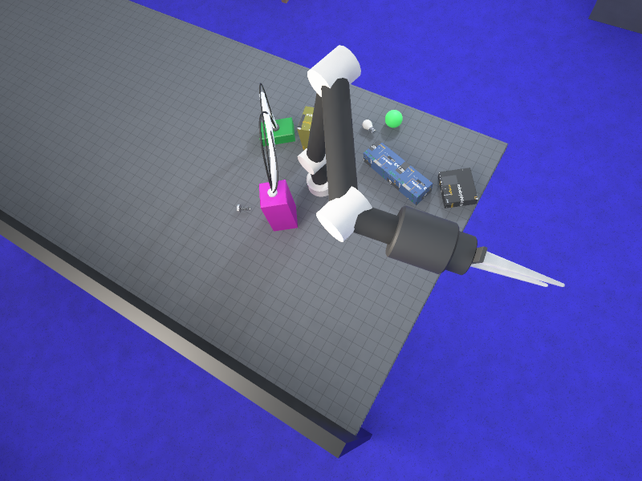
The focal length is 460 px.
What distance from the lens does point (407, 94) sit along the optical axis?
233.5cm

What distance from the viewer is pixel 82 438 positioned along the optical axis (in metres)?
1.89

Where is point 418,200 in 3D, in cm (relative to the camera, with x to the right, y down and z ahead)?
(22.2, -9.2, 104.6)

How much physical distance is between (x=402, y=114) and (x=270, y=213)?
0.44m

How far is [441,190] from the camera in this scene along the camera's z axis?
105.5 centimetres

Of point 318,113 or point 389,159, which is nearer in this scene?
point 318,113

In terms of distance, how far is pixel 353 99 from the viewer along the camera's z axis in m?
1.20

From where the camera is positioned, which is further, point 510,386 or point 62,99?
point 510,386

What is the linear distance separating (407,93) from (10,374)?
7.482 feet

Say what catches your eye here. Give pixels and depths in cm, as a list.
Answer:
- box (397, 172): 105.8 cm
- ball (393, 119): 111.7 cm

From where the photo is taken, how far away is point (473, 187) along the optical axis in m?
1.03

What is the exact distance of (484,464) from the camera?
1670mm

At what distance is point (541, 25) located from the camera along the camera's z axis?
7.844 ft

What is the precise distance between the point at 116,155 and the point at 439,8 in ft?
6.72

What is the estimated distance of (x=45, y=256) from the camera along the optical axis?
0.74 metres

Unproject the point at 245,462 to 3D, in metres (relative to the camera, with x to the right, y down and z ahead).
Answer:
(-0.290, 0.860, 1.775)

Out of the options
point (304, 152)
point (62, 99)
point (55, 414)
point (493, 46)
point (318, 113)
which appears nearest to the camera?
point (318, 113)

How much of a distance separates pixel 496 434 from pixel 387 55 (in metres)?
1.88
